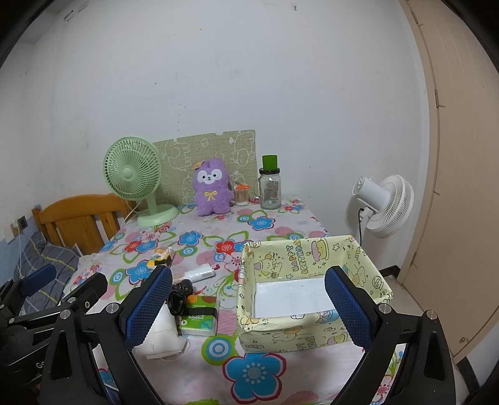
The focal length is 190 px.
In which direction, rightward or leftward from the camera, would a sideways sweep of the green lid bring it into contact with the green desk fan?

Leftward.

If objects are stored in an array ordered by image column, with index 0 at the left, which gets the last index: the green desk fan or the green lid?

The green lid.

